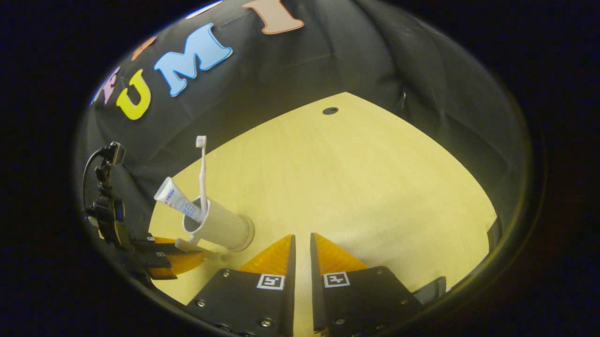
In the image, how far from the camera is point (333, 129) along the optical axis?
0.38 metres

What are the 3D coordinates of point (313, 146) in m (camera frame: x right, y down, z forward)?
(0.043, -0.102, 0.362)

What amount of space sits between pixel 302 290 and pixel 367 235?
0.13 meters

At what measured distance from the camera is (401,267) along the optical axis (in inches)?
5.48

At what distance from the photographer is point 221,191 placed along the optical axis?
386 millimetres

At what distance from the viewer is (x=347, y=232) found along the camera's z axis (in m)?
0.21

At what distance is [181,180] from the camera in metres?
0.58

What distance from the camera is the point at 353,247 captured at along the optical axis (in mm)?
189

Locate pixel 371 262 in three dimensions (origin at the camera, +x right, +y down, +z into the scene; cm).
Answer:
(10.1, 12.2, 16.5)

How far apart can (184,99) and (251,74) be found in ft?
1.00

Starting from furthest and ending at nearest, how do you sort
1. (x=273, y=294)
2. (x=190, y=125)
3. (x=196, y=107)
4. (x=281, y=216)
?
(x=190, y=125), (x=196, y=107), (x=281, y=216), (x=273, y=294)

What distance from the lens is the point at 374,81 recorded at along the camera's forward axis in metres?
0.44

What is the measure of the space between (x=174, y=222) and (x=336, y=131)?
60.4 cm

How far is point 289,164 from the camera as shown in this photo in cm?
35.0

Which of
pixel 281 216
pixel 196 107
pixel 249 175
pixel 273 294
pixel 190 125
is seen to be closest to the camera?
pixel 273 294

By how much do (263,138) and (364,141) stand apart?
0.33 metres

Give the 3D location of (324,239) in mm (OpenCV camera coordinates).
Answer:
(26, 58, 131)

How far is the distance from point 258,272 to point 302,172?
0.838 feet

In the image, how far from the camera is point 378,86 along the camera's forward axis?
0.46 m

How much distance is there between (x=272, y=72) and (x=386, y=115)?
416 mm

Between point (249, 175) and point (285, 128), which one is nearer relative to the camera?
point (249, 175)

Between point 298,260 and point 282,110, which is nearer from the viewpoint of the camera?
point 298,260

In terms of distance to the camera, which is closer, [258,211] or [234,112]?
[258,211]
